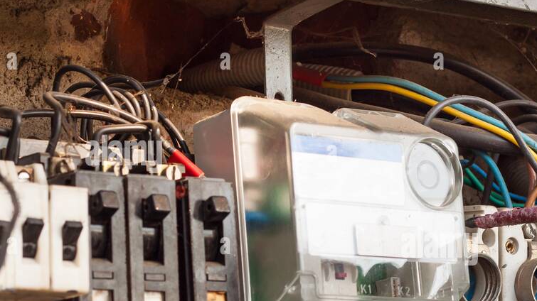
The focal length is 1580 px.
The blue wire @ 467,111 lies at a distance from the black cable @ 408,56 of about 4 inches.
